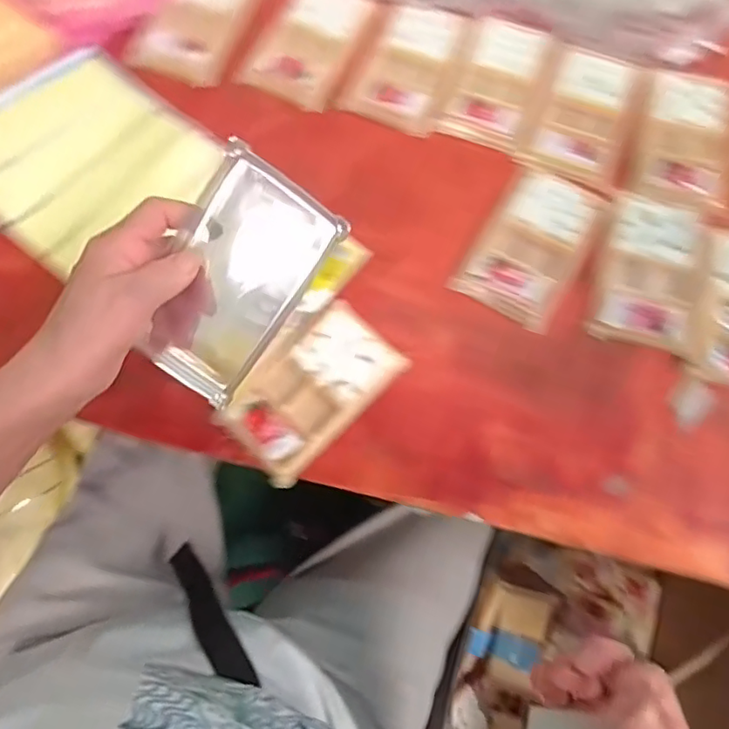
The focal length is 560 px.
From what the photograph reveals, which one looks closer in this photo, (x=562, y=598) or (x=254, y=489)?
(x=562, y=598)

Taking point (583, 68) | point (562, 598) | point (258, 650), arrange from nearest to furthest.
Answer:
point (258, 650), point (583, 68), point (562, 598)

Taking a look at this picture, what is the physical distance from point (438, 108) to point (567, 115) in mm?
117

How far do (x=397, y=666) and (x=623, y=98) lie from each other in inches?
22.13

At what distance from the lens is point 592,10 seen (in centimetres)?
52.4

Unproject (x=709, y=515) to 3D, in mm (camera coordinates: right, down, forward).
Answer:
(255, 112, 411)

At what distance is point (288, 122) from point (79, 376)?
0.321 meters

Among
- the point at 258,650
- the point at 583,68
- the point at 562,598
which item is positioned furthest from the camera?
the point at 562,598

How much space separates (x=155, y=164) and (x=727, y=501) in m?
0.548

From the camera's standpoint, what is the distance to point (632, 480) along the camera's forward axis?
1.391 ft

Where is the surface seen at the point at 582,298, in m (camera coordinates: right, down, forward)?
(0.181, -0.054, 0.459)

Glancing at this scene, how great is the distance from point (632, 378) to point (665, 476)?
0.261 ft

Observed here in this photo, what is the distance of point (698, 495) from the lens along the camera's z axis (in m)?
0.415

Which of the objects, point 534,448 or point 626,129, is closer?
point 534,448

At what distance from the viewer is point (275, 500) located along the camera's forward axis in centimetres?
108.0

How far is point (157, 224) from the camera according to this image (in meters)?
0.321

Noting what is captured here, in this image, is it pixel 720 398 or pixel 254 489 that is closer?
pixel 720 398

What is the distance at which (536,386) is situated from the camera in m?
0.449

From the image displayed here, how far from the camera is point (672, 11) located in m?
0.519

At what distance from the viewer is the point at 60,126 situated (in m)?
0.494

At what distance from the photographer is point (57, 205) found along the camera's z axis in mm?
482

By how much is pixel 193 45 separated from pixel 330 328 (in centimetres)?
32.2

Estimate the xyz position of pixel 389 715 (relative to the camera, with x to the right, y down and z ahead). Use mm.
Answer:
(22, 308, 488)
